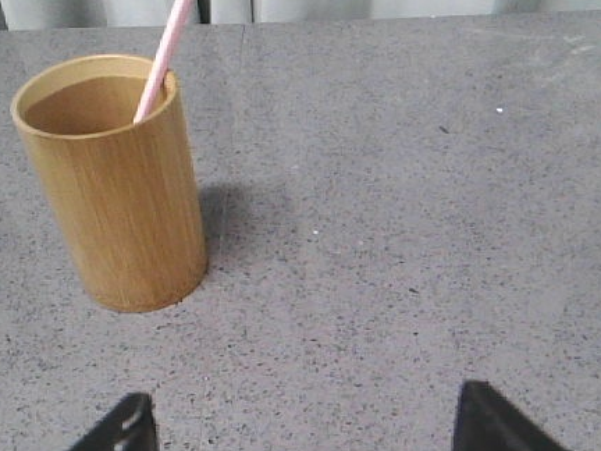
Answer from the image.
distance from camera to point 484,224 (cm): 46.1
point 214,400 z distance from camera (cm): 36.5
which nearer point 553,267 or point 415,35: point 553,267
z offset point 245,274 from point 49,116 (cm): 6.6
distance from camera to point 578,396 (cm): 36.0
